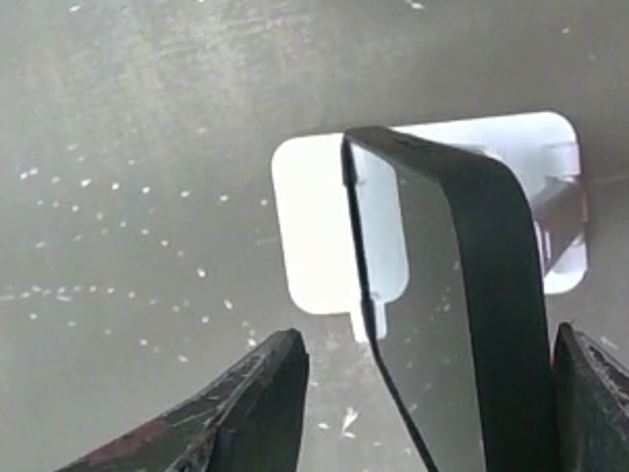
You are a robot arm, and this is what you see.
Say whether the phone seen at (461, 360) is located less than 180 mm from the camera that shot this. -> Yes
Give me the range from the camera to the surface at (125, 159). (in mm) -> 323 mm from the camera.
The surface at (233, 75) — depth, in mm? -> About 307 mm from the camera.
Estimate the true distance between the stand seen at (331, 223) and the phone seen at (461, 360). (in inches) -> 6.8 in
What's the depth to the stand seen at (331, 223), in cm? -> About 30.5 cm from the camera.
